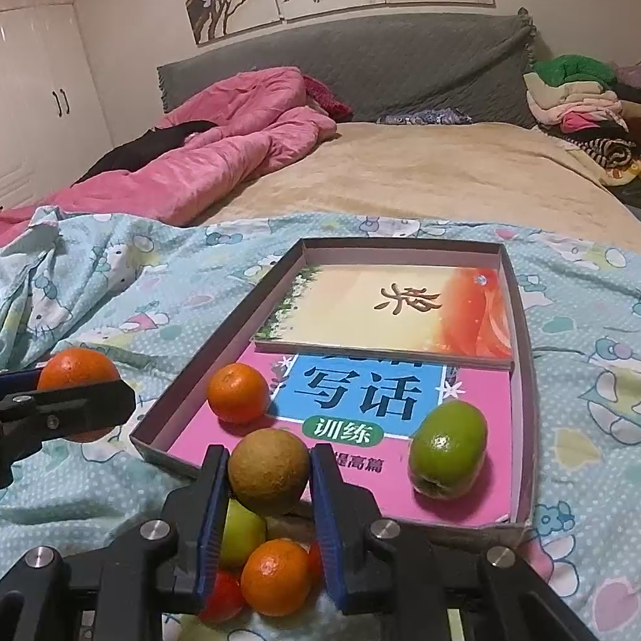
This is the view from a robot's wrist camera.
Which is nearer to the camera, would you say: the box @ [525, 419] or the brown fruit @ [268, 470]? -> the brown fruit
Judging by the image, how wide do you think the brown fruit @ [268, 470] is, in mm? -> 23 millimeters
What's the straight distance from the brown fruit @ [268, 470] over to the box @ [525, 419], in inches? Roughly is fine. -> 6 inches
